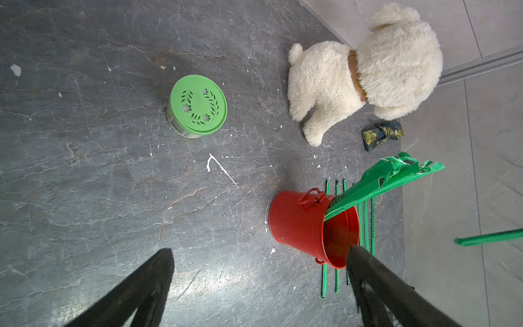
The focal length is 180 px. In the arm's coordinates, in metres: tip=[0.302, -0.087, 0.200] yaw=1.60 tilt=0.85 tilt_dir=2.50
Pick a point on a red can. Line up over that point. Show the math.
Red can: pixel (305, 223)
Going straight down, the gripper lands at: (181, 216)
Error right in the image ≈ 0.144 m
Error up in the image ≈ -0.010 m
Image right, in the arm's axes = (cos(yaw), sin(yaw)) = (cos(1.60), sin(1.60)) = (-0.029, 1.000)
Image up, in the arm's axes = (-sin(yaw), cos(yaw)) = (-1.000, -0.029)
Move = error right × image right + error up × image up = 0.144 × (-0.029, 1.000) + (-0.010) × (-1.000, -0.029) = (0.006, 0.144) m
Target = tip + move = (0.302, -0.087) + (0.006, 0.144) = (0.308, 0.057) m
Distance to move = √(0.006² + 0.144²) = 0.144 m
Lined up already (within 0.02 m)? 0.144 ≥ 0.02, so no
